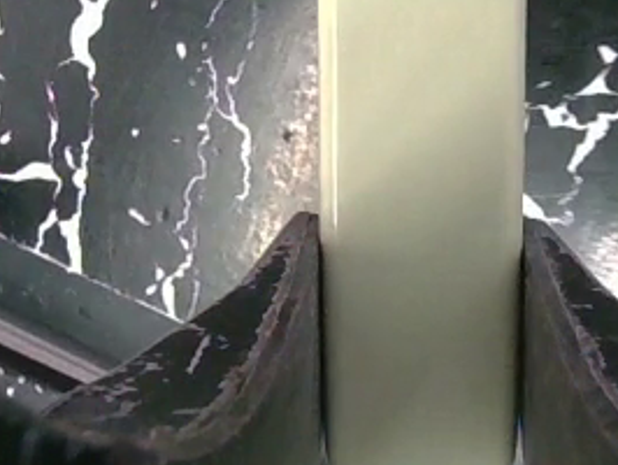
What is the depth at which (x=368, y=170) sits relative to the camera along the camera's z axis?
0.12 m

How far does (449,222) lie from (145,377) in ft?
0.17

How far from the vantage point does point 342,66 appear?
12.0 cm

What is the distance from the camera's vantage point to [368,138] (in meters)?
0.12

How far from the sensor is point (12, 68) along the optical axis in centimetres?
28.8

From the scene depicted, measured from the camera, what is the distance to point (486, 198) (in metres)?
0.12

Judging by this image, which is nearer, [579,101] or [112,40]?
[579,101]

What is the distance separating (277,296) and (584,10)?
0.15 metres

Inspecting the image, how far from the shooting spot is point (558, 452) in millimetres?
100

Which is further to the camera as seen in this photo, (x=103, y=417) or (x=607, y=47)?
(x=607, y=47)

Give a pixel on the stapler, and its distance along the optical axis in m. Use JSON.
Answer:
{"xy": [421, 119], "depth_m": 0.120}

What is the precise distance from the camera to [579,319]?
98mm

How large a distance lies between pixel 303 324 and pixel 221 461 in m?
0.04

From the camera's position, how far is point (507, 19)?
11.7 cm

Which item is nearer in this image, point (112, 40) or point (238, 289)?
point (238, 289)

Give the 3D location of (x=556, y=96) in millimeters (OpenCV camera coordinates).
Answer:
(65, -36, 233)

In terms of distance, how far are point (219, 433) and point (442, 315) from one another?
5.9cm

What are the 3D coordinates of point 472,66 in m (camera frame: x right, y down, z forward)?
(0.022, -0.022, 0.118)
